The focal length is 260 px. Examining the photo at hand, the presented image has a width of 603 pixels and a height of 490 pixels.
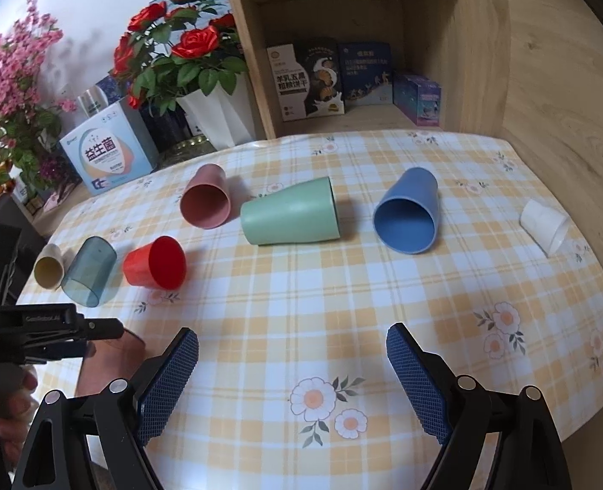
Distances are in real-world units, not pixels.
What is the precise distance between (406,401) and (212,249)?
0.933 ft

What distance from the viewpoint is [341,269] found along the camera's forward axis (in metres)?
0.279

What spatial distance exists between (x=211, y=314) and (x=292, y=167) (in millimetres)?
285

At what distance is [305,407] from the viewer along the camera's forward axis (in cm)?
18.7

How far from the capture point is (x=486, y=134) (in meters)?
0.459

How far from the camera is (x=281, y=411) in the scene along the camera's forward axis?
18.6 centimetres

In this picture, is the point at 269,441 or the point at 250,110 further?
the point at 250,110

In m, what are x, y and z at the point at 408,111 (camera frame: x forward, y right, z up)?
(0.594, 0.284, 0.355)

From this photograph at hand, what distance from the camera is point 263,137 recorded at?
544 millimetres

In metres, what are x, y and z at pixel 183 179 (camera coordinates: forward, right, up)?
(0.488, -0.238, 0.137)

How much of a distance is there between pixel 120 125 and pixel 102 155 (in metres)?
0.120

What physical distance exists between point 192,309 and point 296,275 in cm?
12.2

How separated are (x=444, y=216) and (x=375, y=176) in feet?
0.417

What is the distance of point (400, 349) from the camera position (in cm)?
9.7

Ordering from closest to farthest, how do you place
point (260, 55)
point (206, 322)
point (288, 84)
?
point (206, 322), point (260, 55), point (288, 84)

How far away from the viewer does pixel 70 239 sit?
448 mm

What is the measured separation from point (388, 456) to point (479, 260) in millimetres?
229

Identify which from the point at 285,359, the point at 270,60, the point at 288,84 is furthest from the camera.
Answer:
the point at 288,84

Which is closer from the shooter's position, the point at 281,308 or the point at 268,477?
the point at 268,477

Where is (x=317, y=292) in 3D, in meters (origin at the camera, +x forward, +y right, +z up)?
(0.264, 0.016, -0.048)

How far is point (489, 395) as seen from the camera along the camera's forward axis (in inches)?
2.35

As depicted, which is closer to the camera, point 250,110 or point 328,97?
point 250,110

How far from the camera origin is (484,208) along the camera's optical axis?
31.3 cm
